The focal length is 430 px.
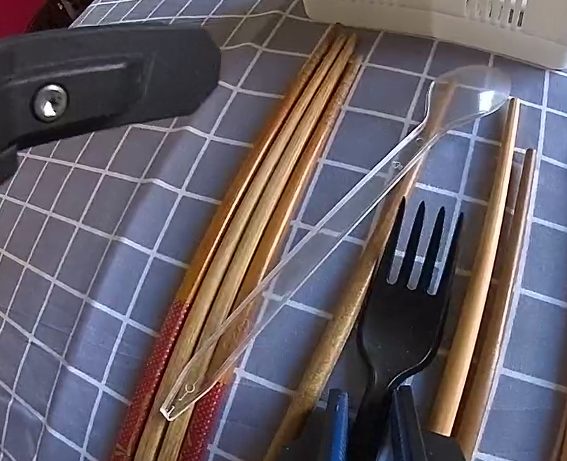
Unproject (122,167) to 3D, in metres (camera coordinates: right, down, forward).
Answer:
(-0.076, -0.031, 0.194)

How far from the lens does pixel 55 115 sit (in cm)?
5.3

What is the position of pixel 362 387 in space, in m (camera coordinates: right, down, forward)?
(0.024, 0.048, 0.124)

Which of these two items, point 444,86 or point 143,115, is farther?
point 444,86

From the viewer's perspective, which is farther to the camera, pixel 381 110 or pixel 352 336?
pixel 381 110

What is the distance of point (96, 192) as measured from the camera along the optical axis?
19.2 cm

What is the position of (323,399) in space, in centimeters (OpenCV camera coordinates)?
(1.2, 5.2, 12.6)

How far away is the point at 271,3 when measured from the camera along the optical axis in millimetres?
222

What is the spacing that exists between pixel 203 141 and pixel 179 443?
0.122 meters

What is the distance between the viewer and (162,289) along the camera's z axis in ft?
0.522

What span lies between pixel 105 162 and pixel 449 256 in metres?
0.163

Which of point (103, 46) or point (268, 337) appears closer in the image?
point (103, 46)

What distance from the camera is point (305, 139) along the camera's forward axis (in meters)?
0.167

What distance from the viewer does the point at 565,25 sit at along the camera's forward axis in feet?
0.438

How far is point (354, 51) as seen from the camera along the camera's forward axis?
0.617 ft

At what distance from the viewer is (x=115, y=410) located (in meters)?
0.144

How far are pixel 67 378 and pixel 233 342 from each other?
0.257ft

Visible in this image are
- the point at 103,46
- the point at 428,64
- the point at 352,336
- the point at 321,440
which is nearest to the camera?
the point at 103,46

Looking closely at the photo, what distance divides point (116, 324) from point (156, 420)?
43 mm

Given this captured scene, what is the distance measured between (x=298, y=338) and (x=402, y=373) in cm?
3.6

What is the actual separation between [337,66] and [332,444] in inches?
6.01

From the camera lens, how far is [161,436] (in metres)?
0.131

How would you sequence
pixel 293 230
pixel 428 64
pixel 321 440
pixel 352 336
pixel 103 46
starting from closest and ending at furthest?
1. pixel 103 46
2. pixel 321 440
3. pixel 352 336
4. pixel 293 230
5. pixel 428 64
